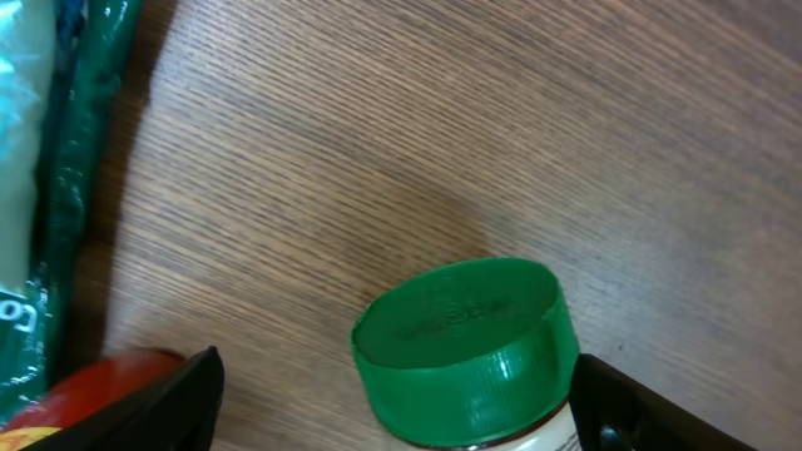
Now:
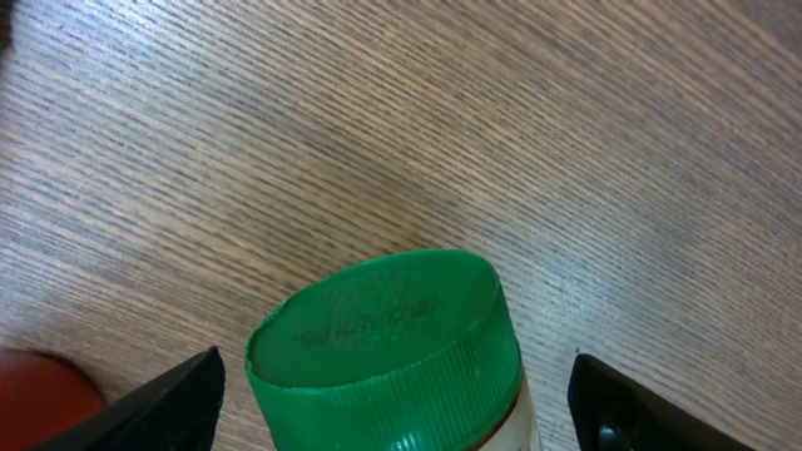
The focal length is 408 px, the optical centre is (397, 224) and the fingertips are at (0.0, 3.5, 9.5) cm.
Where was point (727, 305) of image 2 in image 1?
[762, 305]
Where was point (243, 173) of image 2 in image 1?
[328, 198]
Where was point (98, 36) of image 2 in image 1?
[215, 92]
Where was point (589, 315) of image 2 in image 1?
[630, 315]
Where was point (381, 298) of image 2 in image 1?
[457, 300]
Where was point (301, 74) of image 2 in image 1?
[376, 114]
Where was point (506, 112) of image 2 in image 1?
[552, 138]
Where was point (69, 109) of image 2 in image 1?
[190, 151]
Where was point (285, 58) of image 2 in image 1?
[363, 102]
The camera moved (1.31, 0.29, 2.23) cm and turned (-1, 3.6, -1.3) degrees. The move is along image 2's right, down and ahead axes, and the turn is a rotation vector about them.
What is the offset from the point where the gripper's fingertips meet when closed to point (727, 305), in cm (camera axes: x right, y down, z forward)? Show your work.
Match in image 1: (762, 305)
Lens distortion: small
Without the rotation = (762, 305) rotated by (1, -3.6, 1.3) degrees = (715, 301)
Disparity in x = 715 - 727 = -12 px
Pixels from centre = 715 - 397 = 318 px
Depth = (focal length * move right - pixels from centre * move ahead) / disparity = (408 * 1.31 - 318 * 2.23) / (-12) = (534.48 - 709.14) / (-12) = -174.66 / (-12) = 14.6 cm
Right of the camera ~ 12.0 cm
Down from the camera ~ 2.9 cm
Offset = (right, down, depth) - fingertips = (12.0, 2.9, 14.6) - (0.0, 3.5, 9.5) = (12.0, -0.6, 5.1) cm
Between the fingers? no
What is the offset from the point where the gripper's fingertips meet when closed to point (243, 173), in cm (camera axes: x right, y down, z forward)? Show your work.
Match in image 1: (328, 198)
Lens distortion: small
Without the rotation = (328, 198) rotated by (1, -3.6, 1.3) degrees = (302, 189)
Disparity in x = 302 - 243 = 59 px
Pixels from centre = 302 - 397 = -95 px
Depth = (focal length * move right - pixels from centre * move ahead) / disparity = (408 * 1.31 - (-95) * 2.23) / 59 = (534.48 - (-211.85)) / 59 = 746.33 / 59 = 12.6 cm
Right of the camera = (x - centre x) * depth / focal length = (243 - 397) * 12.6 / 408 = -4.8 cm
Down from the camera = (y - centre y) * depth / focal length = (173 - 224) * 12.6 / 408 = -1.6 cm
Offset = (right, down, depth) - fingertips = (-4.8, -1.6, 12.6) - (0.0, 3.5, 9.5) = (-4.8, -5.1, 3.1) cm
Between the fingers? no
